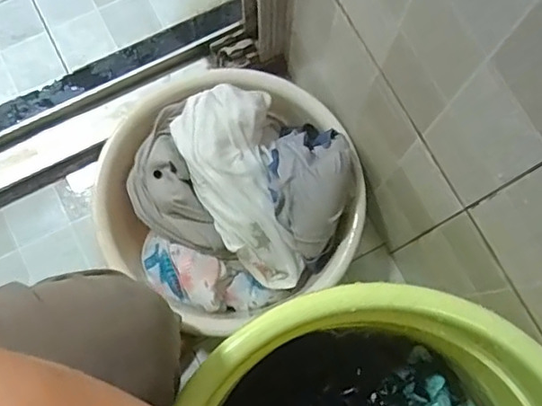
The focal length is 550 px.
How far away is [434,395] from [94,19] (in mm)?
672

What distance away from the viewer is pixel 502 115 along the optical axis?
37.0 centimetres

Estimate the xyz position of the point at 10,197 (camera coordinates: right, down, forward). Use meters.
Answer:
(-0.361, -0.008, 0.763)

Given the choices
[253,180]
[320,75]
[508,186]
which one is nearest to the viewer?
[508,186]

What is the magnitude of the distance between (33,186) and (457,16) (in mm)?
610

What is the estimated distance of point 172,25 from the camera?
2.633 feet

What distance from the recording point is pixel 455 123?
1.404 ft

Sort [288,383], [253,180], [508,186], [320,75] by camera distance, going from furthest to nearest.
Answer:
[320,75], [253,180], [288,383], [508,186]

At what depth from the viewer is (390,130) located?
21.75 inches

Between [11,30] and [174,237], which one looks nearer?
[174,237]

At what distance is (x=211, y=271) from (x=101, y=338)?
0.333 meters

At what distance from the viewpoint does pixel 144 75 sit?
767mm

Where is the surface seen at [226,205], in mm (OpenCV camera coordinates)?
(-51, 3, 628)

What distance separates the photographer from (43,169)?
0.746 meters

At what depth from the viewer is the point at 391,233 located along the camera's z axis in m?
0.711

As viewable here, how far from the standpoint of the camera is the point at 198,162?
2.059 feet

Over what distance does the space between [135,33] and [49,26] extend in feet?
0.418

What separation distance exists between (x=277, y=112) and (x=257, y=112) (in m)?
0.088

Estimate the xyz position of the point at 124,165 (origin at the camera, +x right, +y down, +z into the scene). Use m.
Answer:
(-0.178, -0.045, 0.671)

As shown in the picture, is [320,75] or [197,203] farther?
[320,75]

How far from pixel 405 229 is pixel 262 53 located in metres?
0.309

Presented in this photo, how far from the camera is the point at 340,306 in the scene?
0.427 meters

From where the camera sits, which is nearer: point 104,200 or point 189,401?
point 189,401
